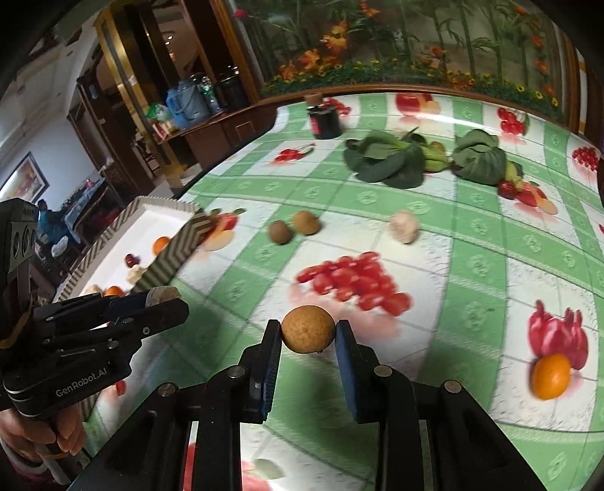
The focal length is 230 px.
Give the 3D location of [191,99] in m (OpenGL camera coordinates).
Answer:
(-0.729, 1.095, -1.075)

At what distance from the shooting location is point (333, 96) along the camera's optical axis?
926 millimetres

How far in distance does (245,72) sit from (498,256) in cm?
147.5

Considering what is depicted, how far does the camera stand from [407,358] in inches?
5.27

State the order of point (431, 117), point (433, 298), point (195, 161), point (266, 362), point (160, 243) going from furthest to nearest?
point (195, 161), point (431, 117), point (160, 243), point (433, 298), point (266, 362)

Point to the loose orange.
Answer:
[552, 376]

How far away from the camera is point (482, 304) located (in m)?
0.137

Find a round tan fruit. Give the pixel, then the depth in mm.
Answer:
(308,329), 109 mm

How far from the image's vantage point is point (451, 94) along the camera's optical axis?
0.632 meters

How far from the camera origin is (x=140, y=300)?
0.481 feet

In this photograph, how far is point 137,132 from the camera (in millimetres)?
2913

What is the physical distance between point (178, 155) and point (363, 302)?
217.6 centimetres

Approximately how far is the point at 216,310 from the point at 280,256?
7.9 cm

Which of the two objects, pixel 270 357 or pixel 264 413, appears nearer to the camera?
pixel 264 413

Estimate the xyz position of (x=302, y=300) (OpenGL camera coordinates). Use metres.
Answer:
(-0.001, -0.025, -0.184)

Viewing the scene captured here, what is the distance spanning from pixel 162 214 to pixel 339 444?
0.401m

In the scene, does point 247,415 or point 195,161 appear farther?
point 195,161

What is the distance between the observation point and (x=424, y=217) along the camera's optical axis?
204 mm

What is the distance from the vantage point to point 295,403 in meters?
0.135
